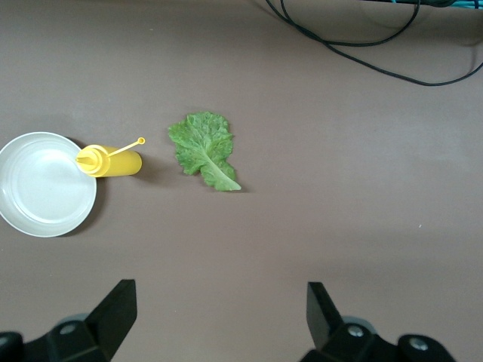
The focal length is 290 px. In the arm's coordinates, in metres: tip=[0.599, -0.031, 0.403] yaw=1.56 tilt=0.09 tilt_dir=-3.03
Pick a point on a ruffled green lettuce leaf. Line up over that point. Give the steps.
Ruffled green lettuce leaf: pixel (203, 146)
Spot straight below the gripper: (238, 208)
Gap right in the image ≈ -0.063 m
Gap up in the image ≈ 0.117 m
Image right, in the arm's axes = (cos(yaw), sin(yaw)) = (cos(1.56), sin(1.56)) = (0.011, 1.000)
Image up, in the arm's axes = (-sin(yaw), cos(yaw)) = (-1.000, 0.011)
Move = gap right * image right + gap up * image up = -0.063 * (0.011, 1.000) + 0.117 * (-1.000, 0.011) = (-0.118, -0.062) m
Target = tip + move = (0.599, -0.031) + (-0.118, -0.062) = (0.481, -0.093) m
Length of the move = sqrt((-0.118)^2 + (-0.062)^2) = 0.133 m
Lined up already (within 0.02 m)? 0.133 >= 0.02, so no
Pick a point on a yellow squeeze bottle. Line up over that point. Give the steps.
Yellow squeeze bottle: pixel (113, 160)
Spot straight below the gripper: (238, 208)
Gap right in the image ≈ -0.185 m
Gap up in the image ≈ 0.088 m
Image right, in the arm's axes = (cos(yaw), sin(yaw)) = (cos(1.56), sin(1.56)) = (0.011, 1.000)
Image up, in the arm's axes = (-sin(yaw), cos(yaw)) = (-1.000, 0.011)
Move = gap right * image right + gap up * image up = -0.185 * (0.011, 1.000) + 0.088 * (-1.000, 0.011) = (-0.090, -0.184) m
Target = tip + move = (0.599, -0.031) + (-0.090, -0.184) = (0.509, -0.215) m
Length of the move = sqrt((-0.090)^2 + (-0.184)^2) = 0.205 m
Lined up already (within 0.02 m)? 0.205 >= 0.02, so no
